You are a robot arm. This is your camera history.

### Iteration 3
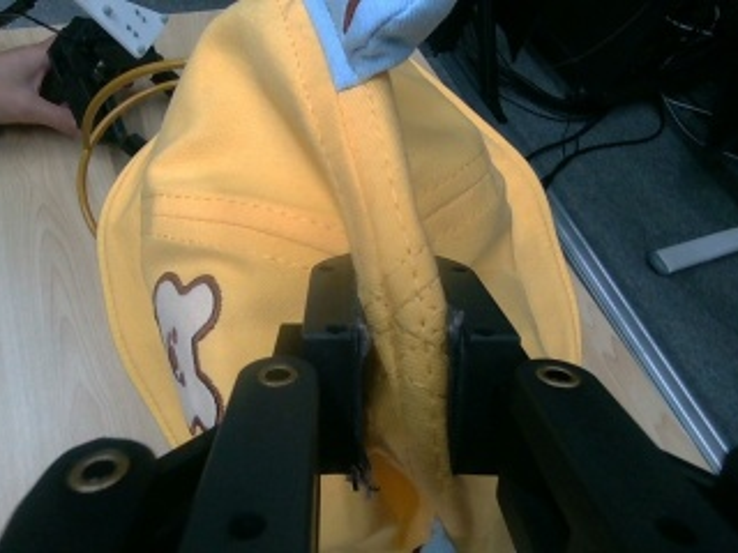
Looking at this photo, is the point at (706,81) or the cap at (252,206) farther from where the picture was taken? the point at (706,81)

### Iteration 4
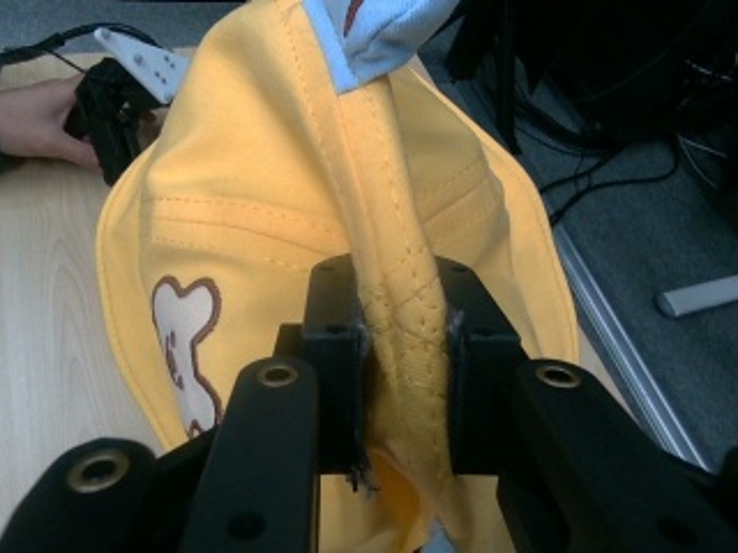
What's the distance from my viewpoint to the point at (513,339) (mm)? approximately 79 millimeters
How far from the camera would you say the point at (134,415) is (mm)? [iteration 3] approximately 372 millimeters
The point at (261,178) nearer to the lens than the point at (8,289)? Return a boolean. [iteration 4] true
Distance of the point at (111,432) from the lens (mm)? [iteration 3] approximately 363 millimeters
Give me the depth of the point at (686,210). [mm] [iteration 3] approximately 1555 millimeters
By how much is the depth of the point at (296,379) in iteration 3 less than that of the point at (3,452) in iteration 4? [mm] 279 millimeters
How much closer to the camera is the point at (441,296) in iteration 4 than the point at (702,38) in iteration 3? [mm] 1480 millimeters
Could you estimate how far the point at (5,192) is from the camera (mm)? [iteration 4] approximately 447 millimeters
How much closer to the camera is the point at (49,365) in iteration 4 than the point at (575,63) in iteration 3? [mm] 1013 millimeters
